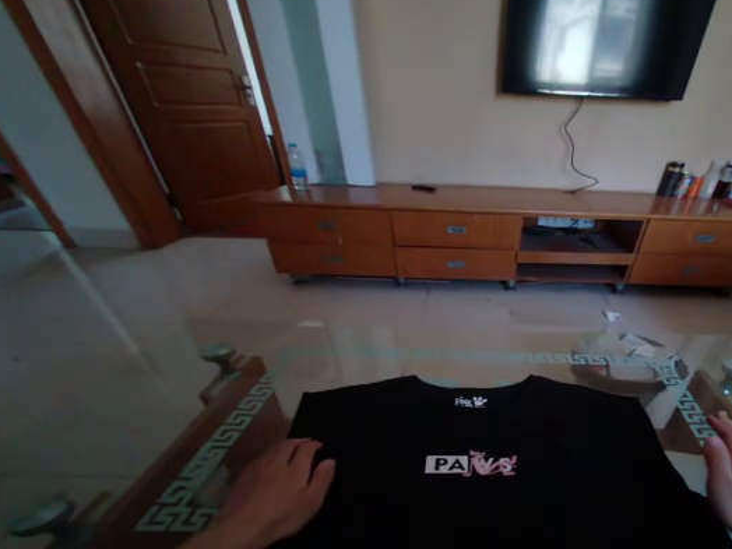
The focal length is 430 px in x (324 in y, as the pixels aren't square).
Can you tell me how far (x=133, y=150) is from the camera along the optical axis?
2.201 m

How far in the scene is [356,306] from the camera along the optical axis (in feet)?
6.615

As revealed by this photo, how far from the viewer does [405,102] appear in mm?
1749

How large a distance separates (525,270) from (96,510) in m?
1.477

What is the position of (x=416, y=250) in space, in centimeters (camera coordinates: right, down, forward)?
(19.1, -11.8, 166.4)

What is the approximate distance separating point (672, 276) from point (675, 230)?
0.773 feet

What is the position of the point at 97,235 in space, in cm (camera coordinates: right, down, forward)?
(-109.3, -18.5, 231.0)

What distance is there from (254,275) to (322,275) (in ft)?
1.069

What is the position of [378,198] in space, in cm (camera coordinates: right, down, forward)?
(6.6, -40.2, 192.8)

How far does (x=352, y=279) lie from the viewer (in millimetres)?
1896

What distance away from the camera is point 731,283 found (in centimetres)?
143.0

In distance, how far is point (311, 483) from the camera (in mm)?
427

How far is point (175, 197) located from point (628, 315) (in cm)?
211.3

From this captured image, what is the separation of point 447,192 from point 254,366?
4.205 feet

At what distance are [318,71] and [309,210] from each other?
590 millimetres

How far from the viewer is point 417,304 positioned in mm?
1831

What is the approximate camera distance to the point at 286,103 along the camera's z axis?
5.969 feet

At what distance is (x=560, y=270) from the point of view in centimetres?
159.9
